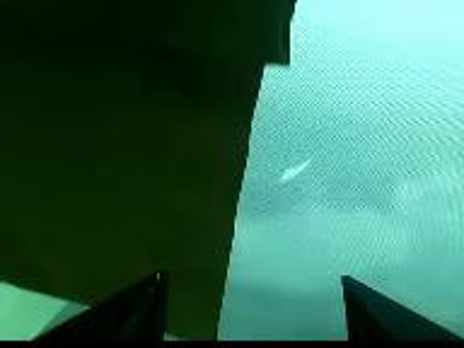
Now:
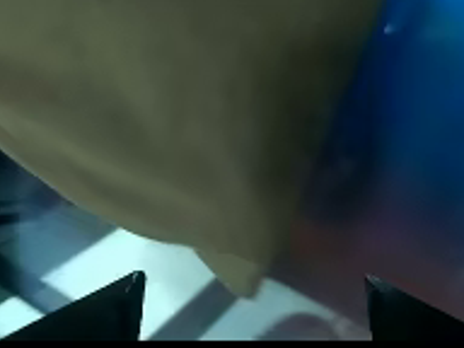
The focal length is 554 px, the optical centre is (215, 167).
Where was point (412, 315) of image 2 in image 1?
on the gripper
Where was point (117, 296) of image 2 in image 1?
on the gripper
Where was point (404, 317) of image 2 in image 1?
on the gripper
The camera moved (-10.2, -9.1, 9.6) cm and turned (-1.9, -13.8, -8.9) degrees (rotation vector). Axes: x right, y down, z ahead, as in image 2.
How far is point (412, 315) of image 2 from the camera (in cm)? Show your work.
In image 1: it moves with the camera, so can't triangulate
Depth ~ 15.4 cm
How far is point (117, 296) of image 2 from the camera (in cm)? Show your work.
In image 1: it moves with the camera, so can't triangulate
Depth ~ 16.8 cm
